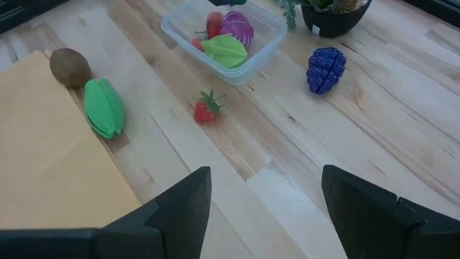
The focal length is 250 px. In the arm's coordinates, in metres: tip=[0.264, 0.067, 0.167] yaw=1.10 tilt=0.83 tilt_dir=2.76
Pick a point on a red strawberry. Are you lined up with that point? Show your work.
Red strawberry: at (198, 39)
Where the gripper would land if lowered vertically: (269, 225)
Error right in the picture: about -0.099 m
Error up in the picture: about 0.275 m
Picture right, in the arm's axes = (cos(yaw), sin(yaw)) = (cos(1.10), sin(1.10)) = (0.454, 0.891)
Picture up, in the arm's axes = (-sin(yaw), cos(yaw)) = (-0.891, 0.454)
Move = error right * picture right + error up * picture up = -0.099 * (0.454, 0.891) + 0.275 * (-0.891, 0.454) = (-0.290, 0.037) m
Goal = tip + move = (0.264, 0.067) + (-0.290, 0.037) = (-0.026, 0.104) m
Distance to move = sqrt((-0.290)^2 + 0.037^2) = 0.292 m
Lined up (within 0.02 m)? 0.292 >= 0.02, so no
